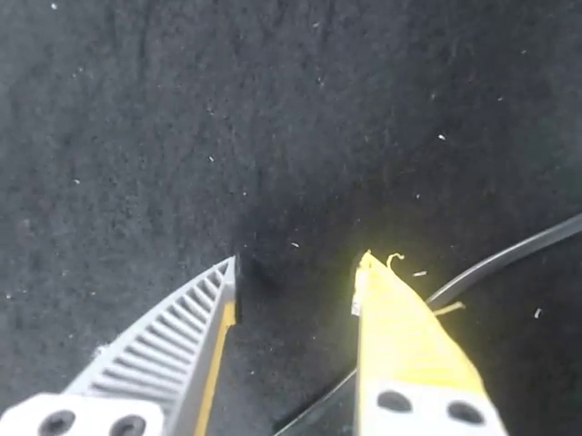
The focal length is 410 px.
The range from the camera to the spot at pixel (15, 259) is 0.13 m.
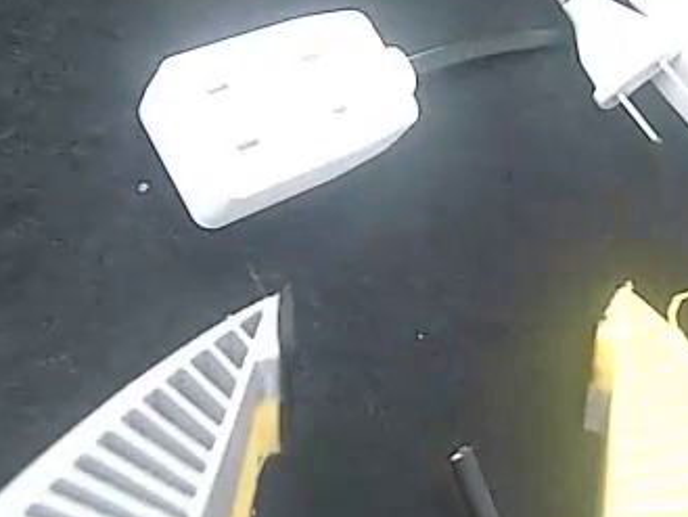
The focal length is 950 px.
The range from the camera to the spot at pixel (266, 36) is 0.18 m.
